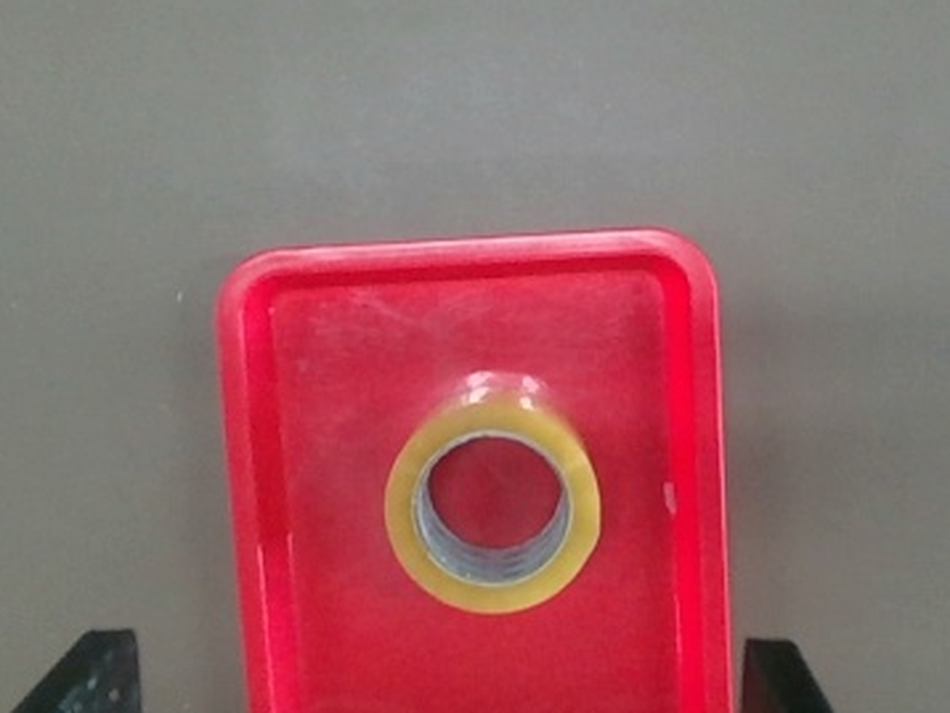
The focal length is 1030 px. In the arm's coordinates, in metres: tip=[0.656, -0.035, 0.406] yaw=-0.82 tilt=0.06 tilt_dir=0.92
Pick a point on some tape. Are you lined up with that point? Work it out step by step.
Tape: at (478, 579)
Where the gripper would land: (501, 358)
Offset right in the image ≈ -0.012 m
Offset up in the image ≈ -0.113 m
Image right, in the arm's axes = (cos(yaw), sin(yaw)) = (cos(-0.82), sin(-0.82)) = (0.682, -0.731)
Image up, in the arm's axes = (-sin(yaw), cos(yaw)) = (0.731, 0.682)
Move = offset right * image right + offset up * image up = -0.012 * (0.682, -0.731) + (-0.113) * (0.731, 0.682) = (-0.091, -0.068) m
New position = tip + move = (0.656, -0.035) + (-0.091, -0.068) = (0.565, -0.103) m
Distance to move = sqrt((-0.091)^2 + (-0.068)^2) = 0.114 m
Lined up (within 0.02 m)? 0.114 >= 0.02, so no
